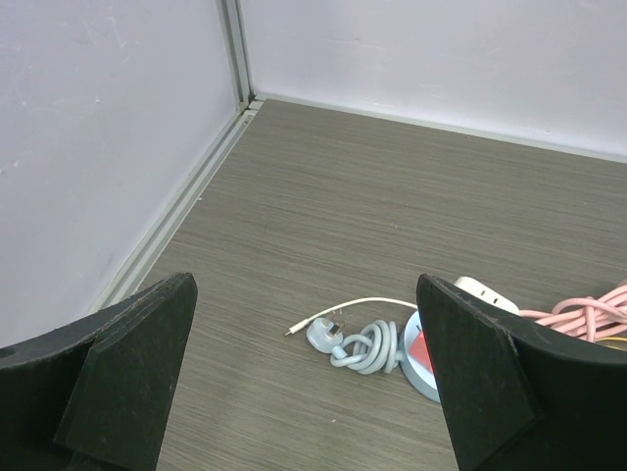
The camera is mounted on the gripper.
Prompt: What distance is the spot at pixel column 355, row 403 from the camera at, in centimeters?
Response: 37.9cm

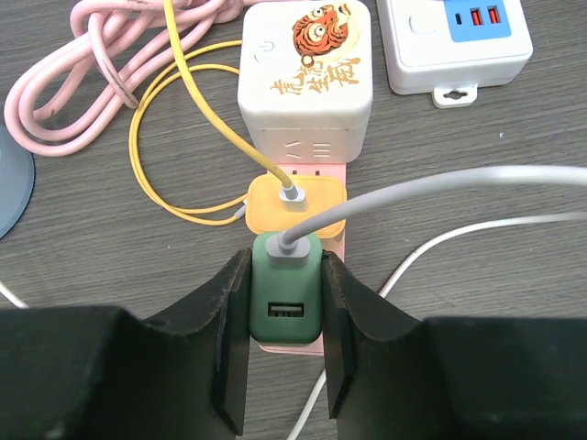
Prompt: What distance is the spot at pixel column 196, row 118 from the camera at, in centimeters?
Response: 24.5cm

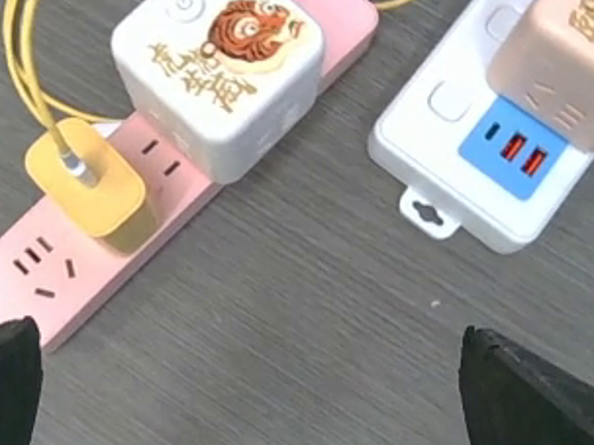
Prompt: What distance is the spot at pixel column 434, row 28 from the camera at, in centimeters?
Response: 35.3cm

